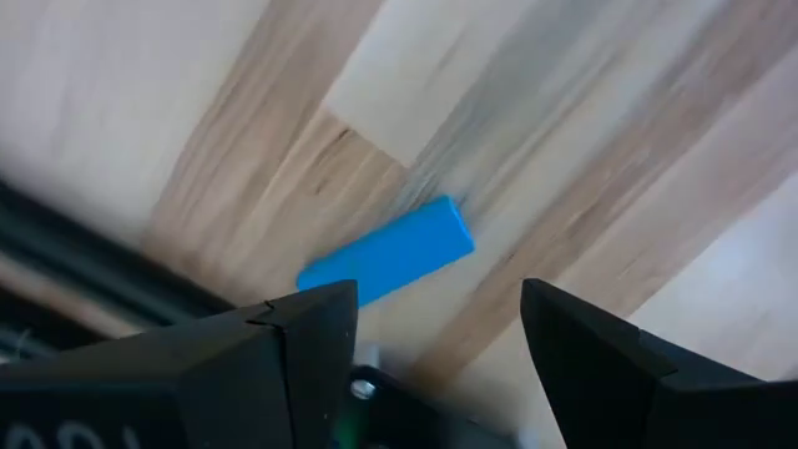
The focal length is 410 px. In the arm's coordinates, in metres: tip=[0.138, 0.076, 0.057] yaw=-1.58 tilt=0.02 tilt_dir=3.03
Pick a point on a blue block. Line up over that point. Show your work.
Blue block: at (388, 255)
Spot straight below the gripper: (428, 219)
Offset right in the picture ~ -0.017 m
Offset up in the picture ~ -0.016 m
Picture right, in the arm's axes = (cos(yaw), sin(yaw)) = (cos(-1.58), sin(-1.58)) = (-0.009, -1.000)
Picture up, in the arm's axes = (-sin(yaw), cos(yaw)) = (1.000, -0.009)
Move = offset right * picture right + offset up * picture up = -0.017 * (-0.009, -1.000) + (-0.016) * (1.000, -0.009) = (-0.016, 0.017) m
Goal = tip + move = (0.138, 0.076) + (-0.016, 0.017) = (0.122, 0.093) m
Length of the move = sqrt((-0.016)**2 + 0.017**2) = 0.023 m
Lined up before moving (within 0.02 m)? 0.023 >= 0.02, so no
